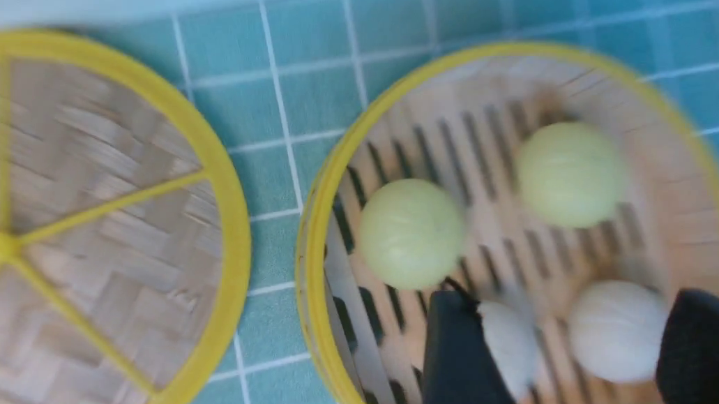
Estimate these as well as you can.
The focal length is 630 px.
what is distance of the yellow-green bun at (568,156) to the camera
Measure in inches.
I'd say 12.2 inches.
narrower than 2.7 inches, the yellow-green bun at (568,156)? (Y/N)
Y
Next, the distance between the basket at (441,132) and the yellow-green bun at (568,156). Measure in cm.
Straight line: 6.5 centimeters.
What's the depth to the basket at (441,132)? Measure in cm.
The camera is 33.8 centimeters from the basket at (441,132).
